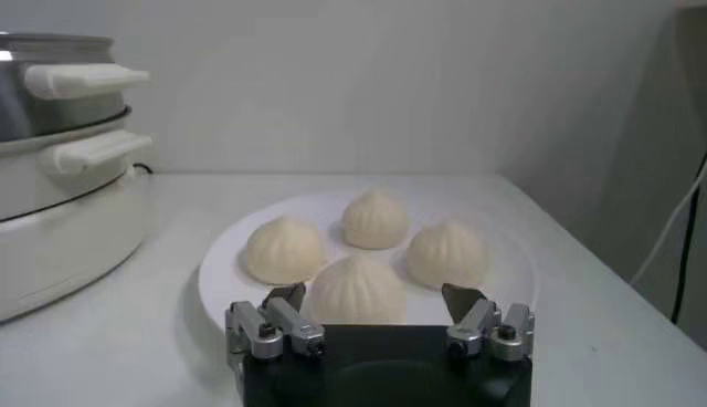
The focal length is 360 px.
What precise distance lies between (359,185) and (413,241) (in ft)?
0.93

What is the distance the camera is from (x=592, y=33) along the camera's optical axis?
0.61 m

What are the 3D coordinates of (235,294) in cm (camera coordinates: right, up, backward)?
(-10.7, -7.9, -31.8)

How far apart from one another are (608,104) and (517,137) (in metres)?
0.17

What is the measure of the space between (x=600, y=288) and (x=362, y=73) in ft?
1.52

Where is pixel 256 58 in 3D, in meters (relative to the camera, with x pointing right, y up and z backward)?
(-0.166, 0.242, -0.594)

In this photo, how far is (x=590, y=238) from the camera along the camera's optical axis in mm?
793

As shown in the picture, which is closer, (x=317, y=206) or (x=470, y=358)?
(x=470, y=358)

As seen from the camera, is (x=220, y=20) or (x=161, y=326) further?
(x=220, y=20)

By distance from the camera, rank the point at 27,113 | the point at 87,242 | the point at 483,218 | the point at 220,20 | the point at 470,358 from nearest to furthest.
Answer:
the point at 470,358
the point at 27,113
the point at 87,242
the point at 483,218
the point at 220,20

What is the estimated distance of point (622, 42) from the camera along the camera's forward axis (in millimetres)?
624

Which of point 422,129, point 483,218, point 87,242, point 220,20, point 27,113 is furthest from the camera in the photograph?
point 422,129

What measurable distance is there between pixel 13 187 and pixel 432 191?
514 millimetres

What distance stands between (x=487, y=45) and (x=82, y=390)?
0.68m

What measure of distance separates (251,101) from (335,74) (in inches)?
5.96

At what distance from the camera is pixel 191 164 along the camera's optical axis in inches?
25.90

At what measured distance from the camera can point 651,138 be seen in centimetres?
70.4

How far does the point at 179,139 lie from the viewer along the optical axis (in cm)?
64.1

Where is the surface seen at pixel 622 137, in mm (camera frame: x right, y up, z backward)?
(517, 131, -700)

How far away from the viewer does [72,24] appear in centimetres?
57.2

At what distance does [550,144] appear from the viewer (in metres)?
0.69

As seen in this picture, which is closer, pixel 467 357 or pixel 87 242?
pixel 467 357

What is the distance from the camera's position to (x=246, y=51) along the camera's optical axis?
58.8 cm
